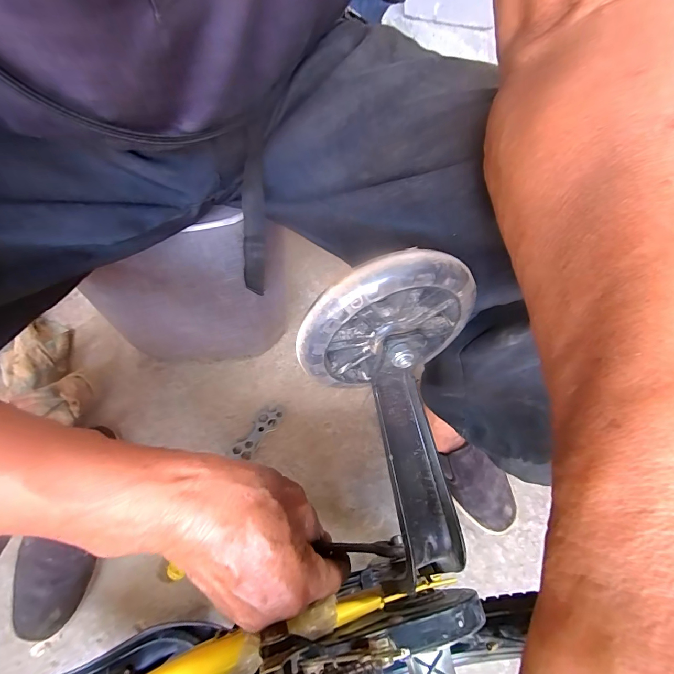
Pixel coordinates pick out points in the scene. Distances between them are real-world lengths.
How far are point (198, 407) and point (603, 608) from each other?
23.81 inches

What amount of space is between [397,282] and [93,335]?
721mm

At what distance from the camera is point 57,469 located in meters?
0.145

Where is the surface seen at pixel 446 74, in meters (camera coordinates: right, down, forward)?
(0.074, -0.179, 0.243)

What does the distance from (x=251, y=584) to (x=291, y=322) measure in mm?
574

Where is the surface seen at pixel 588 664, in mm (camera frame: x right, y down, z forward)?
(50, 66, 72)

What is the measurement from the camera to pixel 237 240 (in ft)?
1.395

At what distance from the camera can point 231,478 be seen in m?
0.184

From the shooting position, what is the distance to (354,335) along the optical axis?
0.196 meters

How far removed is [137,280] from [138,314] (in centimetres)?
9.1

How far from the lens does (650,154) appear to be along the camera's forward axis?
115 mm

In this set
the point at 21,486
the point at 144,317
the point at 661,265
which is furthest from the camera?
the point at 144,317

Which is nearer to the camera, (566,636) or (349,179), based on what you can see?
(566,636)

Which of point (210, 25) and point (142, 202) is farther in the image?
point (142, 202)

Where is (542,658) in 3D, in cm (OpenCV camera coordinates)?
(4.6, 7.1, 7.9)

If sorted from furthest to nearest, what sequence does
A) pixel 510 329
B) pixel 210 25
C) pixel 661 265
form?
1. pixel 510 329
2. pixel 210 25
3. pixel 661 265

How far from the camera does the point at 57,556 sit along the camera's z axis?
18.19 inches

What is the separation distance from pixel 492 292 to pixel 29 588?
62.3cm

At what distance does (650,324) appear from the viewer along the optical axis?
0.093 meters

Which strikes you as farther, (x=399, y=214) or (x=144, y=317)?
(x=144, y=317)

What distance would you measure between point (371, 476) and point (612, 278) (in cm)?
52.8

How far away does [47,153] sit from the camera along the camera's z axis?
27.6cm

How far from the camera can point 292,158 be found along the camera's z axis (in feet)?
1.023
